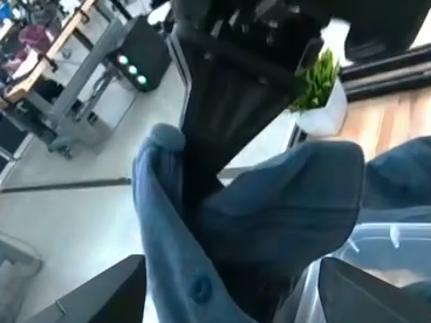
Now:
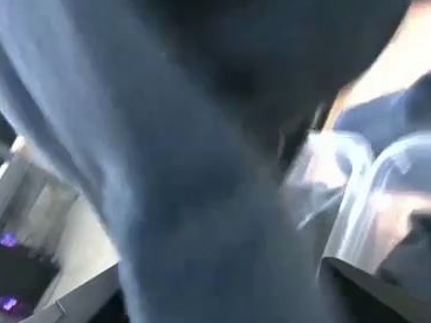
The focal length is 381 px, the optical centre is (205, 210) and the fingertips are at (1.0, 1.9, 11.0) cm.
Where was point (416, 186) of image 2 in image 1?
[367, 264]
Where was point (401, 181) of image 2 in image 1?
[355, 259]
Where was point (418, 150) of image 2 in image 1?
[366, 234]
